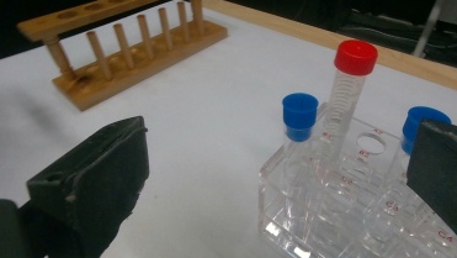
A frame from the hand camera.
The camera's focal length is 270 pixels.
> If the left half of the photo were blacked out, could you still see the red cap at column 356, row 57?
yes
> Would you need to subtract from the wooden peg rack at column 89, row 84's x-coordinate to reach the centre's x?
no
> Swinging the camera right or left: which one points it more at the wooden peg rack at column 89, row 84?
left
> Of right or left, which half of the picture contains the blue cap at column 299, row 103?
right
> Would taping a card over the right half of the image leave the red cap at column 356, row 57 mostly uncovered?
no
